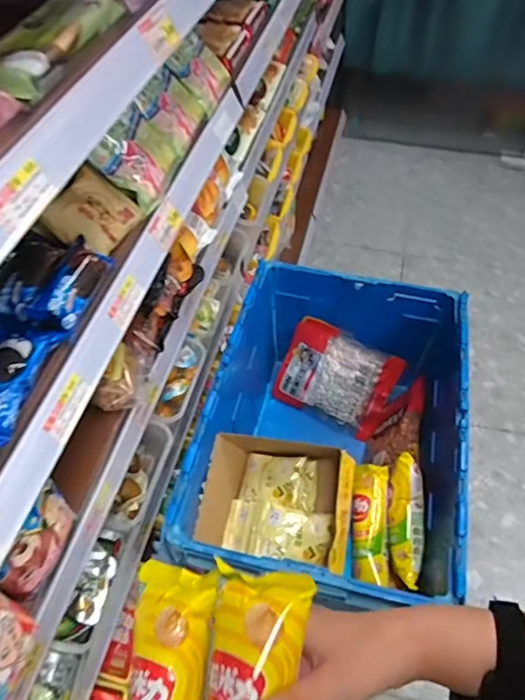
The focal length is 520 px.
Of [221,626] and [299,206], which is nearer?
[221,626]

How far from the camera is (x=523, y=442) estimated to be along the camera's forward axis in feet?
5.435

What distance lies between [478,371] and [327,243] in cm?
82.7

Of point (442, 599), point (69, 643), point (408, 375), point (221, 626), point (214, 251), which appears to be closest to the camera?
point (221, 626)

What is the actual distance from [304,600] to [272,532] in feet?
1.596

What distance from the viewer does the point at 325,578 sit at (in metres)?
0.693

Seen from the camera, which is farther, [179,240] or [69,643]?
[179,240]

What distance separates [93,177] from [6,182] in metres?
0.257

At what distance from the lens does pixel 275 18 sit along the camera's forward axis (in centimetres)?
104.9

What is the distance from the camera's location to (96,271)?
0.550 meters

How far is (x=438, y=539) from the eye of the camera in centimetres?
81.9

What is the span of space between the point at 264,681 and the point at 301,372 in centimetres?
85.1

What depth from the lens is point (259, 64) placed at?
3.286 feet

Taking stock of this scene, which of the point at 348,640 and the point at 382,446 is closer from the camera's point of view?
the point at 348,640

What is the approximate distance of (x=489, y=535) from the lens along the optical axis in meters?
1.468

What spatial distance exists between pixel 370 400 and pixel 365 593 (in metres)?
0.492

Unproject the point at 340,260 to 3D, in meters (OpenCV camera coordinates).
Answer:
(0.330, -0.381, 2.226)

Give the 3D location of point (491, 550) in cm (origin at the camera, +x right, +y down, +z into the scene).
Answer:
(63.1, 55.0, 144.2)

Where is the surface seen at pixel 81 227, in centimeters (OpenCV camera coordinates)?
(-19.7, -13.4, 57.2)

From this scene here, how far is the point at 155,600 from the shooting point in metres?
0.380

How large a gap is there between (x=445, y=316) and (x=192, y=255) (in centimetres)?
53.0

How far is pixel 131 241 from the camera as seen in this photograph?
0.623 m

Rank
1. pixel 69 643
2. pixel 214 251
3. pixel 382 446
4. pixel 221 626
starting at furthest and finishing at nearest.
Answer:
pixel 382 446 > pixel 214 251 > pixel 69 643 > pixel 221 626
